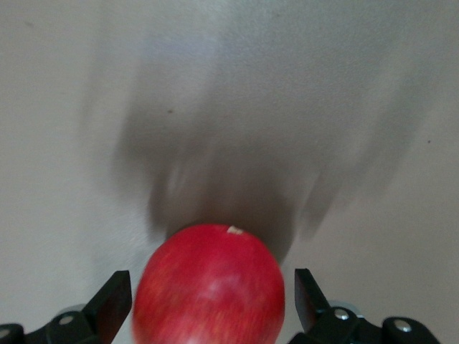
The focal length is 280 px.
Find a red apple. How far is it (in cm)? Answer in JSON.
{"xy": [211, 288], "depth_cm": 11.1}
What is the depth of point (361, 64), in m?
0.136
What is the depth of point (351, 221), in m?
0.161
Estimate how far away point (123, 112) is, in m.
0.141
